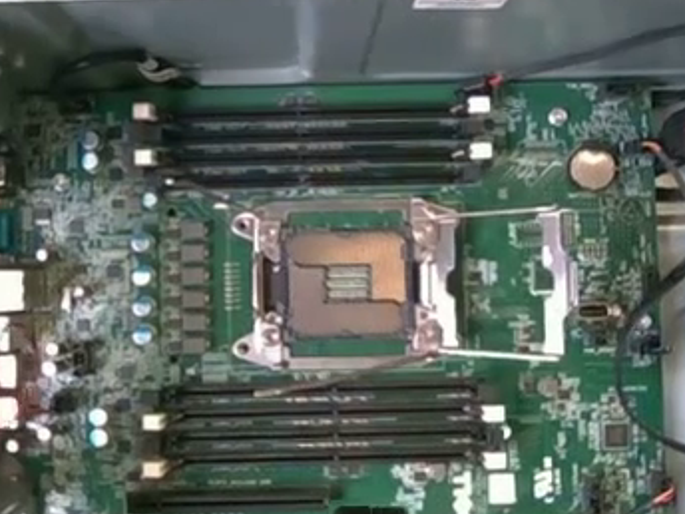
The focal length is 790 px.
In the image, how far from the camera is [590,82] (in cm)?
36.3

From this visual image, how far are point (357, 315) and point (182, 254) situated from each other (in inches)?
3.29

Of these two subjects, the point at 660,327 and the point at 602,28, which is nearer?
the point at 602,28

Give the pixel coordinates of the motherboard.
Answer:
[572,351]

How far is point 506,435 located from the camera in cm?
35.3

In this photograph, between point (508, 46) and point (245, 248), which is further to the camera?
point (245, 248)

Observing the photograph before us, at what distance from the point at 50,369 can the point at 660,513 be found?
28.2 cm

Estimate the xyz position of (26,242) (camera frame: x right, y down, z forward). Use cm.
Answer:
(-14.5, -0.7, 35.3)

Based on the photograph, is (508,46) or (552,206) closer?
(508,46)

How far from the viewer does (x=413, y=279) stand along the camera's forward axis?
0.36 meters

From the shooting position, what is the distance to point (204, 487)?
0.35 m

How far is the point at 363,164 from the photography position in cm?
35.9

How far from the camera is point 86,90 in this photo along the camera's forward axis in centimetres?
34.8

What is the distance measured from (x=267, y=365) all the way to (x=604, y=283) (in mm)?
158

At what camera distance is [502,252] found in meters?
0.36

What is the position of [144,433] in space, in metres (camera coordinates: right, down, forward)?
(-0.090, 0.079, 0.352)

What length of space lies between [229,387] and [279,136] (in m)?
0.12

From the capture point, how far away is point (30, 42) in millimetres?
280
